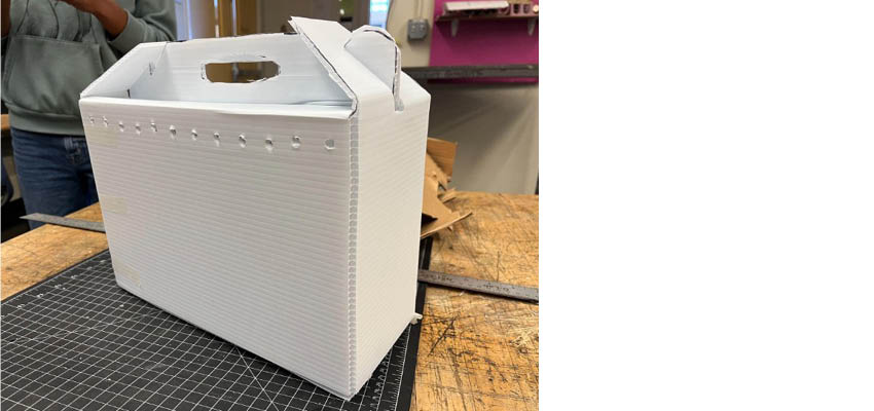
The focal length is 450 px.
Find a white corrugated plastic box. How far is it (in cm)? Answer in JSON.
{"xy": [267, 193], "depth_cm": 42.0}
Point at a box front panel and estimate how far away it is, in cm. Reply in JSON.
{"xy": [231, 225], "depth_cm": 45.6}
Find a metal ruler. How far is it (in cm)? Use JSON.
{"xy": [425, 274], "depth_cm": 68.8}
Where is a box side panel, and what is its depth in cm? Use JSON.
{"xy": [389, 225], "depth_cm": 46.2}
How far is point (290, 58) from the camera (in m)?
0.452
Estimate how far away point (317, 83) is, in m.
0.446
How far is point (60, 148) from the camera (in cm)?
88.1
